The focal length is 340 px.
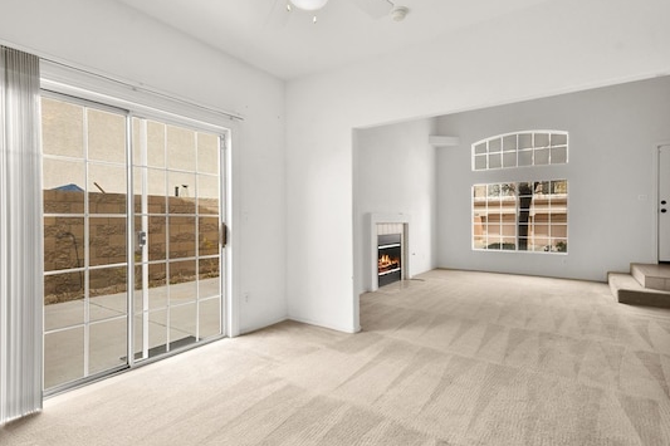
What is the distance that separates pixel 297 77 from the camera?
411 centimetres

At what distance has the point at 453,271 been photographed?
7.65 metres

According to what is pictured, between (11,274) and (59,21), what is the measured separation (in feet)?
5.65

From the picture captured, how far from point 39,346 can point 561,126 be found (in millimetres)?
8254

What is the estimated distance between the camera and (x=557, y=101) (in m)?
6.81

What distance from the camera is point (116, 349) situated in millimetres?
2935

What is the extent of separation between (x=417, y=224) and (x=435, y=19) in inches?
190

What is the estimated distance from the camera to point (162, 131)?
10.1 feet

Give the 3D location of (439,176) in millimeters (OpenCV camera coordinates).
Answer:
(2457, -1102, 8181)

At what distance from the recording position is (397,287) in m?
6.03

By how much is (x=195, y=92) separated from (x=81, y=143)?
1.09 metres

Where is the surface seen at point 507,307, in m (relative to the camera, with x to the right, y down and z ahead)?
(2.31, 1.13, 4.68)

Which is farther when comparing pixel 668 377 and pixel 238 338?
pixel 238 338

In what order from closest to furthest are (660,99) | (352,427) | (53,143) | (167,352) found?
(352,427)
(53,143)
(167,352)
(660,99)

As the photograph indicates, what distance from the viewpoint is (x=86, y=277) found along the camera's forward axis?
2.57 metres

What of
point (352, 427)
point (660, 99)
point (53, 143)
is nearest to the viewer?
point (352, 427)

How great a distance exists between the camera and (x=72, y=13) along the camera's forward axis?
7.82 ft

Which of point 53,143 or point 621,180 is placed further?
point 621,180

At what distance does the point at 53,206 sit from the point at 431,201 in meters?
6.98

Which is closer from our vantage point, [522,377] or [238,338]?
[522,377]

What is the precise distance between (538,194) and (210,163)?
6556mm

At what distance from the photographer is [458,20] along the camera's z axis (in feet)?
9.89

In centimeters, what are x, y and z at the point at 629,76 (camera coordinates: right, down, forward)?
(207, -104, 246)
